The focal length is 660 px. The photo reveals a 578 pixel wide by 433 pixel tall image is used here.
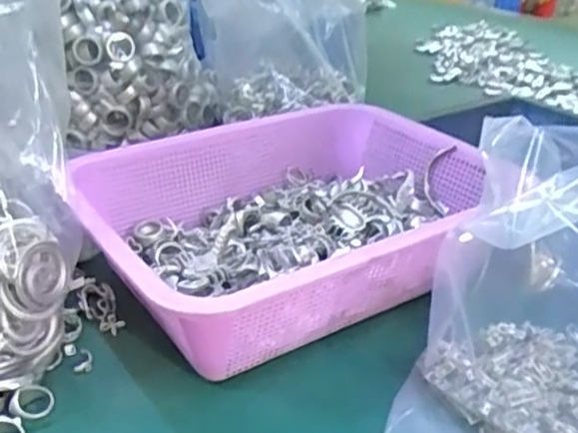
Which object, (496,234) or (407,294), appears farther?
(407,294)

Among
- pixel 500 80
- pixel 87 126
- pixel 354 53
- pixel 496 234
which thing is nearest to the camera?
pixel 496 234

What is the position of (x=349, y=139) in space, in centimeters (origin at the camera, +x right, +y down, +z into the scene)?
(5.5, -7.0, 59.7)

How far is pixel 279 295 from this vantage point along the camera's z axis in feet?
1.142

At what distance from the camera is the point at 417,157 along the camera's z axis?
564mm

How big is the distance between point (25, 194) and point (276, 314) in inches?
8.34

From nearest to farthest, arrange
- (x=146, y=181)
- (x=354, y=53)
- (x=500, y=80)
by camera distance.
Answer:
(x=146, y=181)
(x=354, y=53)
(x=500, y=80)

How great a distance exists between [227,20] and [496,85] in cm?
44.3

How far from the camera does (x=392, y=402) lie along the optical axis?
14.87 inches

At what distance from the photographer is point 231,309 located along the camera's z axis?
1.096 feet

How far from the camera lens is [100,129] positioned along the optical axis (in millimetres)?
593

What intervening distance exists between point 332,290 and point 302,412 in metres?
0.072

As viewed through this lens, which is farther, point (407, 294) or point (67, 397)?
point (407, 294)

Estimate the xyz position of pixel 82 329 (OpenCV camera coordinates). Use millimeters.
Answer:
(-136, 74, 428)

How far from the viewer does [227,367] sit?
38.6cm

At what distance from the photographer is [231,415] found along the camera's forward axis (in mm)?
370

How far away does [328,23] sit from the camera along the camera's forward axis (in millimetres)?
646

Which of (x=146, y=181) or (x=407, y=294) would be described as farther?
(x=146, y=181)

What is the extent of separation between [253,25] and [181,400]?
1.252 feet

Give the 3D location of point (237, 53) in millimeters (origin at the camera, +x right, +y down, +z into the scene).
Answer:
(-52, -162, 654)

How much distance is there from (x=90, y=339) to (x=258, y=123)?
9.24 inches

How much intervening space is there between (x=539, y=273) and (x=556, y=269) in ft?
0.034

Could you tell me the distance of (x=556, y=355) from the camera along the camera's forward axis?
37.6 cm
